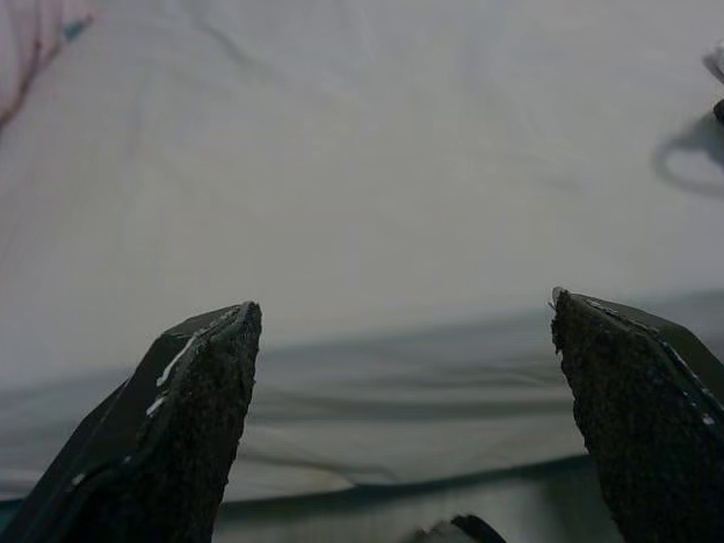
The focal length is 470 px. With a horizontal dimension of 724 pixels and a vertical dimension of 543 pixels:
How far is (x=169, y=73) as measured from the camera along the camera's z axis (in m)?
0.478

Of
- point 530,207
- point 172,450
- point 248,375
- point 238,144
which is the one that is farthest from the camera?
point 238,144

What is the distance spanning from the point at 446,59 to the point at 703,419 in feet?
1.451

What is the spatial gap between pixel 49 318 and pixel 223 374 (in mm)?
291

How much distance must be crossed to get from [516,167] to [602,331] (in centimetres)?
28.5

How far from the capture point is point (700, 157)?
13.32 inches

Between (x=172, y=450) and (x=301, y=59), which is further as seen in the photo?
(x=301, y=59)

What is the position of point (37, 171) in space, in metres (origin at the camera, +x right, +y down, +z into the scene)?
(-0.283, -0.088, 0.405)

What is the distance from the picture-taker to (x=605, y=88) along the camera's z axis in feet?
1.300

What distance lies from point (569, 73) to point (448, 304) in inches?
10.61

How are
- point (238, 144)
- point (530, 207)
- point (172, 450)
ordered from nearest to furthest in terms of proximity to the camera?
point (172, 450) < point (530, 207) < point (238, 144)

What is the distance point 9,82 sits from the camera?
1.514ft

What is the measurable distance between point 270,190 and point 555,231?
20.5 centimetres

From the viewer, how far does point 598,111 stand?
37.8cm

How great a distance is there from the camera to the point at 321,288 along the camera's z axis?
29.9cm

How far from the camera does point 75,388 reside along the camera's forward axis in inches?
11.26

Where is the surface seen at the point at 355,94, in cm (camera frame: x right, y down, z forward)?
(-0.6, -15.9, 41.9)

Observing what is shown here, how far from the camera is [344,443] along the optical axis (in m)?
0.338

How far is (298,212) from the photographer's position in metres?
0.338

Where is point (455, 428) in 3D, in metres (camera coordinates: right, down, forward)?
(0.067, 0.114, 0.338)

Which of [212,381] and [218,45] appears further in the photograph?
[218,45]

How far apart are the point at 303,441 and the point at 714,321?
0.276m

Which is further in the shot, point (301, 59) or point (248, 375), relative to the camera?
point (301, 59)
